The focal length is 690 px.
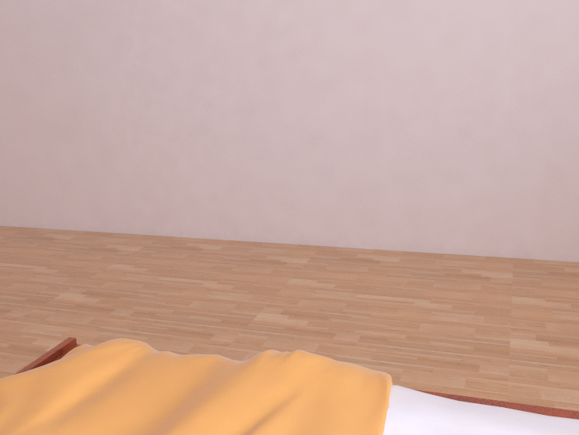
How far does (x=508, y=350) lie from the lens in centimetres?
206

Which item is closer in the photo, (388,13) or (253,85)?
(388,13)

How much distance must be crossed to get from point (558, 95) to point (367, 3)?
32.4 inches

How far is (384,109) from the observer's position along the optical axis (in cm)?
290

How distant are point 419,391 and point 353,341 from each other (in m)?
0.93

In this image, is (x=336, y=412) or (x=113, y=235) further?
(x=113, y=235)

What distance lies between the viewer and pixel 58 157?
11.4ft

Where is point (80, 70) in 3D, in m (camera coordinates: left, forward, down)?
(1.02, 3.30, -0.71)

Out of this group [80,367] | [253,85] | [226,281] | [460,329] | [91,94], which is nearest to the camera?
[80,367]

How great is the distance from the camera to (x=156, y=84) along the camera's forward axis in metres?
3.19

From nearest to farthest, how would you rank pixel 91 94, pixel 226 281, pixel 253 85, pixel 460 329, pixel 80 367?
pixel 80 367 → pixel 460 329 → pixel 226 281 → pixel 253 85 → pixel 91 94

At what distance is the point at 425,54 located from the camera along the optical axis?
2.80m

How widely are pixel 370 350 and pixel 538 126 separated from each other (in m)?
1.24

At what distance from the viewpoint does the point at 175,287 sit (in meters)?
2.65

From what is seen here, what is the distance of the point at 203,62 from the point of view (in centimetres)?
309

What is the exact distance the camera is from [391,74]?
9.37 feet

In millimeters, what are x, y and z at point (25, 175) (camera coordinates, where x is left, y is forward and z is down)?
(1395, 3554, -221)

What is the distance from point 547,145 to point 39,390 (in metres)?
2.21

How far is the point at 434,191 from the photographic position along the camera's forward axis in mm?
2922

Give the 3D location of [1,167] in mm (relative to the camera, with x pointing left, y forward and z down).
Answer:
(1539, 3588, -270)

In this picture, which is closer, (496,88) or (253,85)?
(496,88)

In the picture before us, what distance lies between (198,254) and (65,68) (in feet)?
3.81

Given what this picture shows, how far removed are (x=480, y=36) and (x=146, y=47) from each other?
4.84 feet
